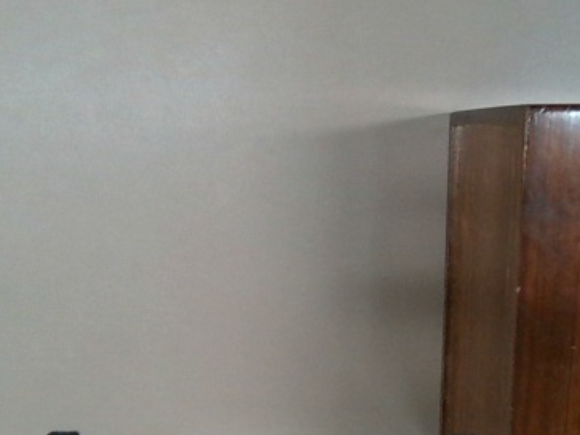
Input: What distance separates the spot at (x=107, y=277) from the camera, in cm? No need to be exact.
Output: 61 cm.
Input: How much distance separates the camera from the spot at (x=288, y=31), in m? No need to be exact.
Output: 0.58 m.
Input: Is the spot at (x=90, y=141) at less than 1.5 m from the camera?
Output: Yep.
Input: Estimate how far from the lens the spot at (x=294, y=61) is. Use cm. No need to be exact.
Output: 58 cm.
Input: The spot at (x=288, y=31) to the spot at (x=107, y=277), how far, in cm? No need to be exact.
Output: 29 cm.
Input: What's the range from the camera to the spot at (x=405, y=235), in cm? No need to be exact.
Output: 60 cm.
